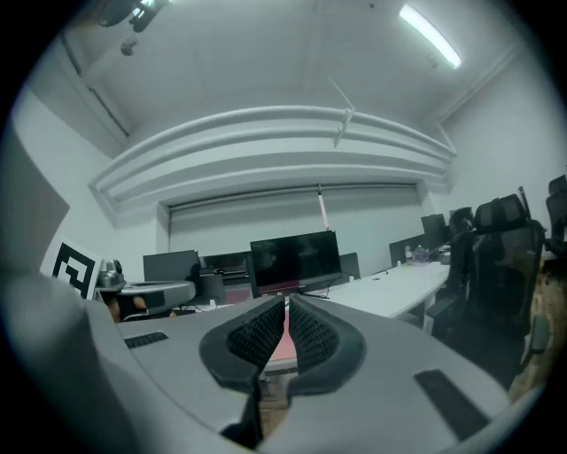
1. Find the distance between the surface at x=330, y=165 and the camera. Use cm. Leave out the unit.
140.0
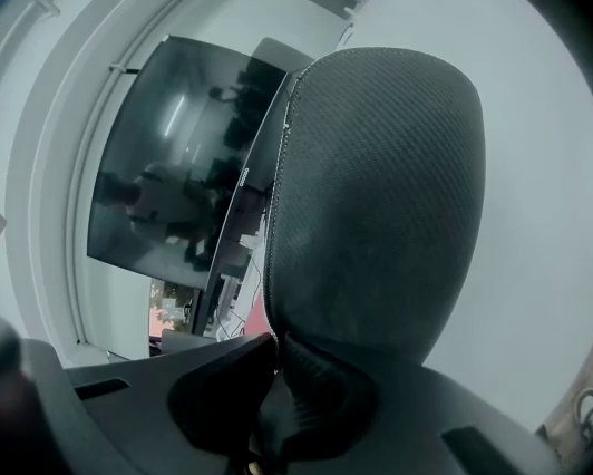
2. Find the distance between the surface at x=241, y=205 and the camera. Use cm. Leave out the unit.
46.8
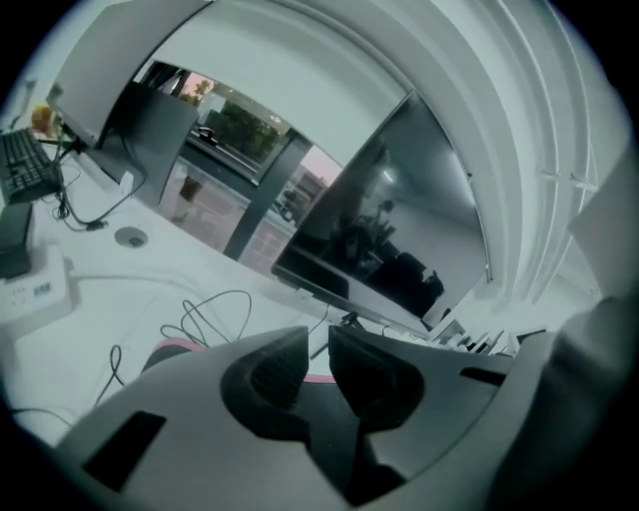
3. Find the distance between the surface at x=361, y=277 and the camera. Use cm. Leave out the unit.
27.0
